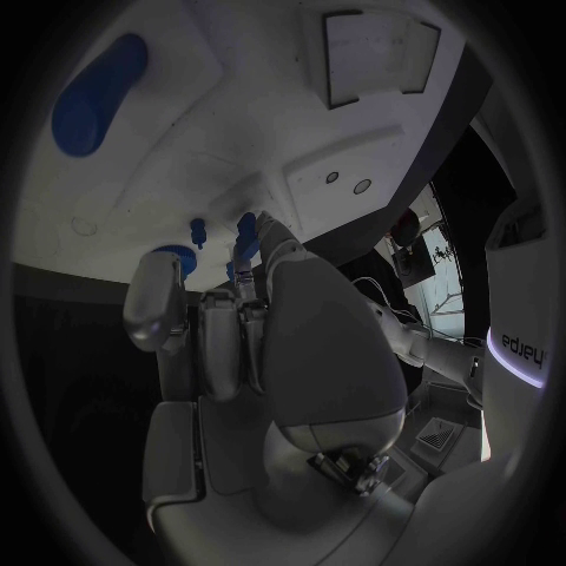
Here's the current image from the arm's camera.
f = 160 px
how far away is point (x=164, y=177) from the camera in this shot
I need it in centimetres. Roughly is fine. The depth is 8 cm.
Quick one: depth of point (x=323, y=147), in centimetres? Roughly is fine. Maybe 10 cm.
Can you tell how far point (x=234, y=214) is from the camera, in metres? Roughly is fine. It's about 0.13 m away.
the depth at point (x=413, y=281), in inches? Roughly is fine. Roughly 49 in from the viewpoint.
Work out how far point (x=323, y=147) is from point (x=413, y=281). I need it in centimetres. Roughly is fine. Straight line: 175 cm.
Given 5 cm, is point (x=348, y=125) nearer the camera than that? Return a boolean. false
